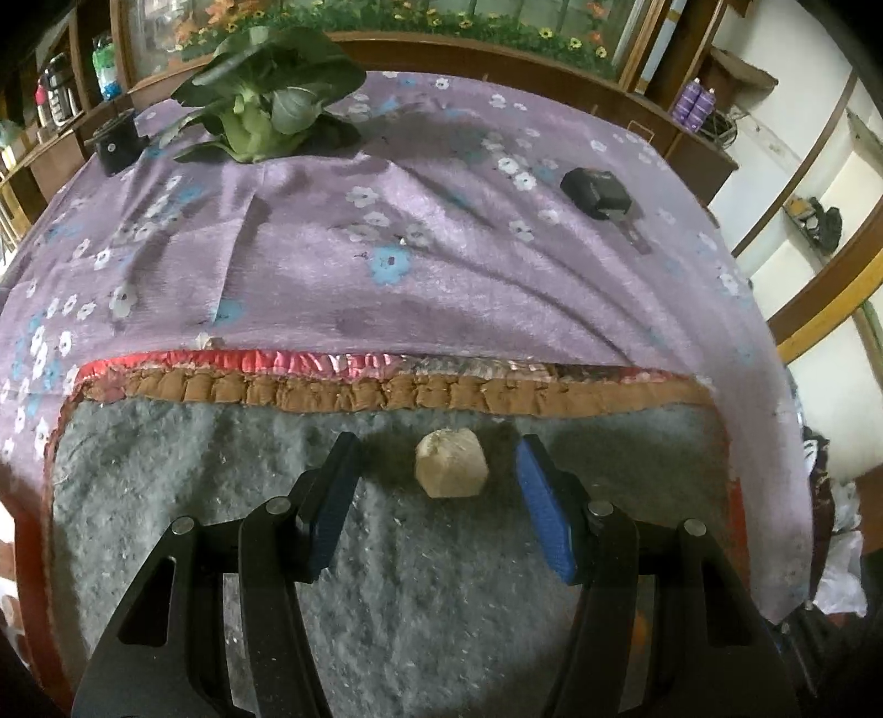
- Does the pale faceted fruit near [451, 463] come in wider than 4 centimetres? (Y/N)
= N.
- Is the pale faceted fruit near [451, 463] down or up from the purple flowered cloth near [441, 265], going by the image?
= down
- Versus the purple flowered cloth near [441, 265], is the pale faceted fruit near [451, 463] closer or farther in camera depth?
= closer
